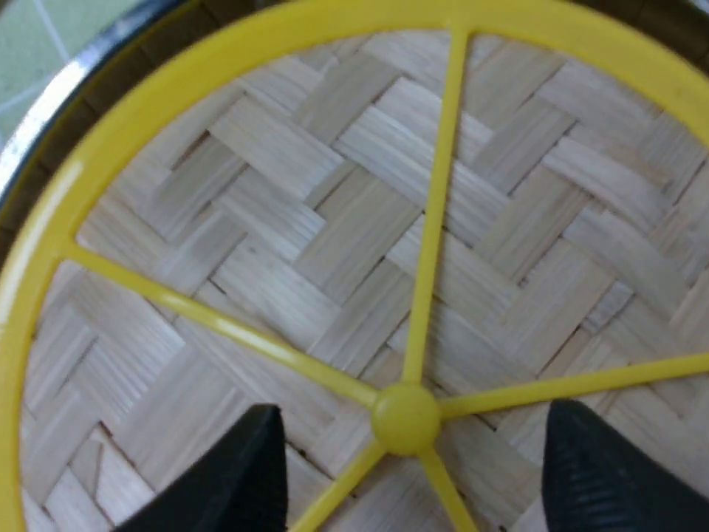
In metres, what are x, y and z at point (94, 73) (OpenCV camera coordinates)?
(-0.075, -0.055, 0.199)

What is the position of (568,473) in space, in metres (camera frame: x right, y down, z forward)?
(0.033, 0.032, 0.101)

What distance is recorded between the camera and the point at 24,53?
29.1cm

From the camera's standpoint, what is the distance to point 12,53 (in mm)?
292

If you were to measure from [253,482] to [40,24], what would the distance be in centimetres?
26.8

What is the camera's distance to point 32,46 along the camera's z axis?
0.291 metres

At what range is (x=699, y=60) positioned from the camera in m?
0.172

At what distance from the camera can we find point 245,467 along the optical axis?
0.094 metres

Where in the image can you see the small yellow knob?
(406, 417)

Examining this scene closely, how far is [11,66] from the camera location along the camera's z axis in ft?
0.951

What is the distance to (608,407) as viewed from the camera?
0.448 ft

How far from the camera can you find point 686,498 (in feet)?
0.262
